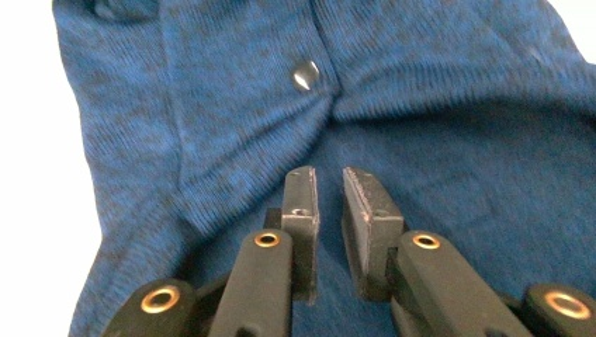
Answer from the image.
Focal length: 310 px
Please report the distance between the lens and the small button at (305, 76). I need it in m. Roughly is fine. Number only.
0.11
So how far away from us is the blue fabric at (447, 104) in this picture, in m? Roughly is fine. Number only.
0.09
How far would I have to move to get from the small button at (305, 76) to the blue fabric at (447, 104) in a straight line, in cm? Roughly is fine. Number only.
5
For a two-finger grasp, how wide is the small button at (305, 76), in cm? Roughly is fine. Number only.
1
